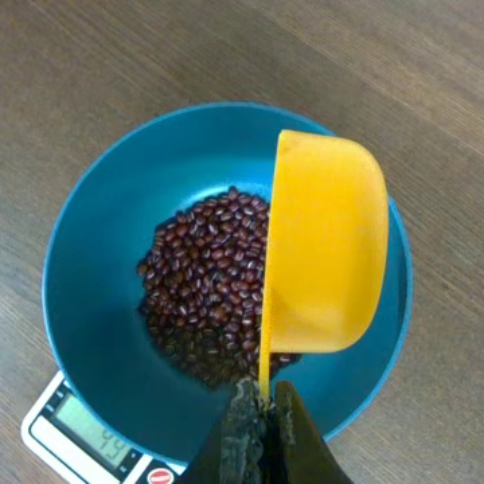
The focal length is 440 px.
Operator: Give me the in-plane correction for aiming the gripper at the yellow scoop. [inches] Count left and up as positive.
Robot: -0.5, 1.1
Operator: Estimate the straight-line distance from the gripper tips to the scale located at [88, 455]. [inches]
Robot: 8.8
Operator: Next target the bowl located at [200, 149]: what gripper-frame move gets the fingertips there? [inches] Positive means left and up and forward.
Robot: 1.5, 0.7, 6.6
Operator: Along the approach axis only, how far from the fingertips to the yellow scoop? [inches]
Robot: 0.8
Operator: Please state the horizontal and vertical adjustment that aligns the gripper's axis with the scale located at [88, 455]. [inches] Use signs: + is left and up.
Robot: 4.4, -6.2
